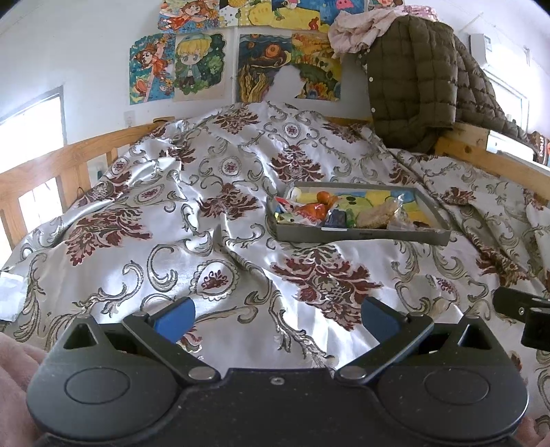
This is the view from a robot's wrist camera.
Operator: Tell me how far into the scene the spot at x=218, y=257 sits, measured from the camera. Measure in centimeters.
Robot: Maybe 36.2 centimeters.
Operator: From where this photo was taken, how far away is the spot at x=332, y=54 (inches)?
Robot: Depth: 41.0 inches.
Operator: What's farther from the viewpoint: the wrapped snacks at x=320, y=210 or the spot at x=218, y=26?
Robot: The spot at x=218, y=26.
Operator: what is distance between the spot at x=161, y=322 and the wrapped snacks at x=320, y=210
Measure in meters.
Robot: approx 0.425 meters
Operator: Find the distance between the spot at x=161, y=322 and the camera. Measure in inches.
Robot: I'd say 3.8 inches.
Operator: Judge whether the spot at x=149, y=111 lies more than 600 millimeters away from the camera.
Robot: Yep
